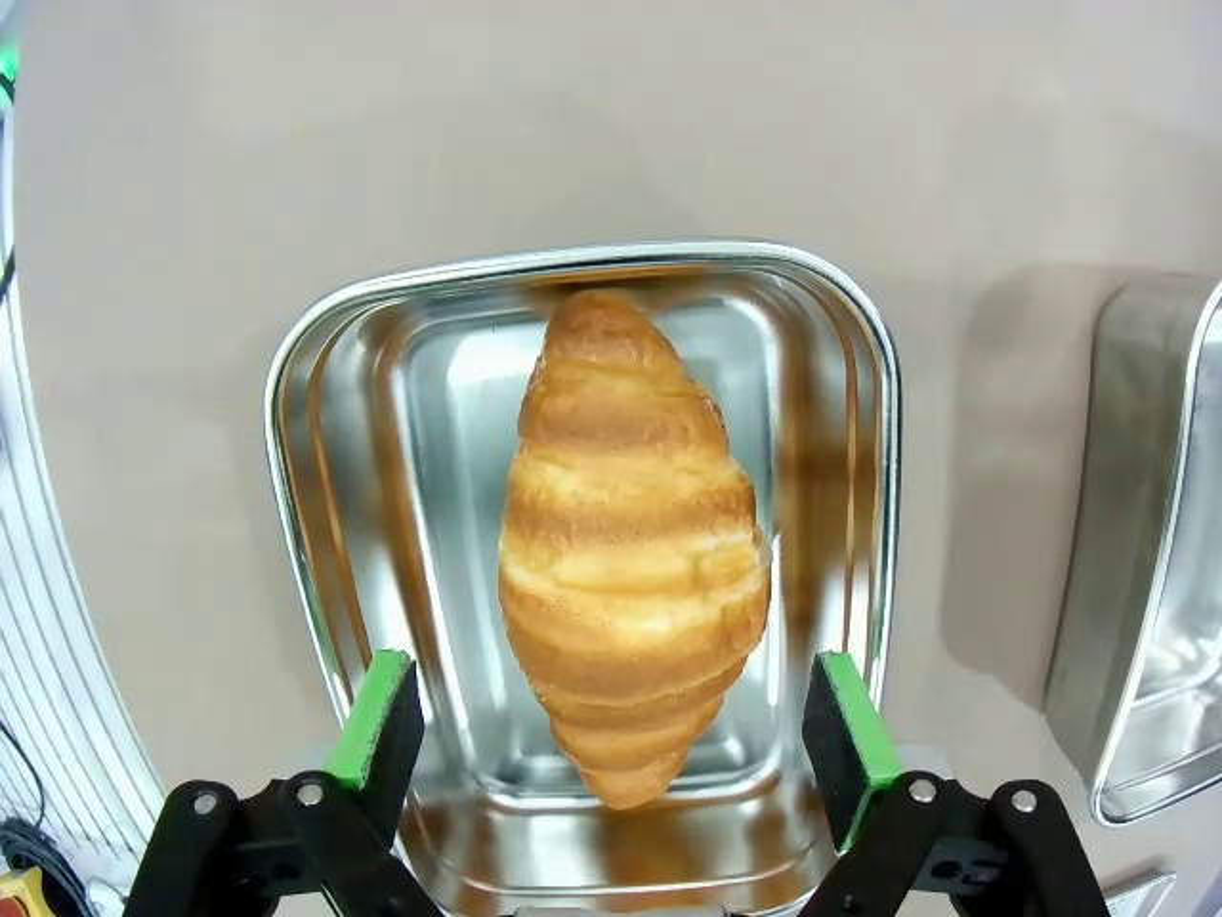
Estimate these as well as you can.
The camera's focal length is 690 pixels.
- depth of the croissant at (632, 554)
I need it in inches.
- The croissant at (632, 554) appears at a camera distance of 5.8 in.
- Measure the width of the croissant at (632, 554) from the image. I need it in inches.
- Edge to edge, the croissant at (632, 554) spans 2.5 in.
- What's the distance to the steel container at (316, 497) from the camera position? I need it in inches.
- The camera is separated from the steel container at (316, 497) by 5.7 in.
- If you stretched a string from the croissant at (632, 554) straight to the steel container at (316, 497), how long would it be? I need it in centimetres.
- The distance separating the croissant at (632, 554) and the steel container at (316, 497) is roughly 7.2 cm.
